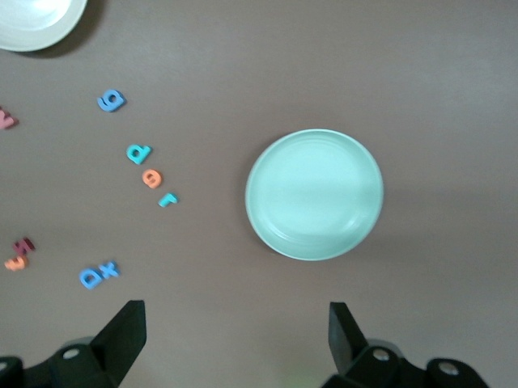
Before the grasp: does the plate at (313, 197) fit within a 50 centimeters grip aperture? Format: JSON Answer: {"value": true}
the depth at the plate at (313, 197) (cm)? Format: JSON Answer: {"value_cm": 47.8}
